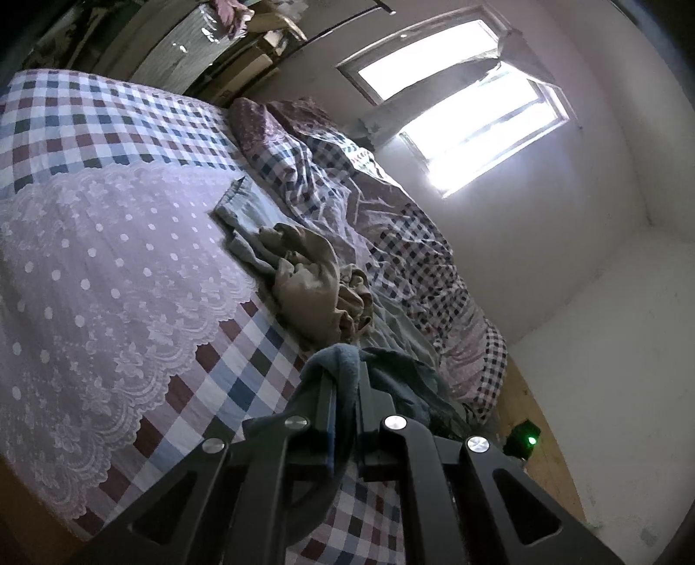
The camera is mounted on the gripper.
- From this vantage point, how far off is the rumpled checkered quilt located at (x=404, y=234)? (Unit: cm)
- Roughly 95.9cm from the viewpoint.
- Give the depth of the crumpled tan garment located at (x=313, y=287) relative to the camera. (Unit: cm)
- Depth: 36.3cm.
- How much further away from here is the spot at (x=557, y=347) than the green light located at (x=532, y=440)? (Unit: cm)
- 106.9cm.
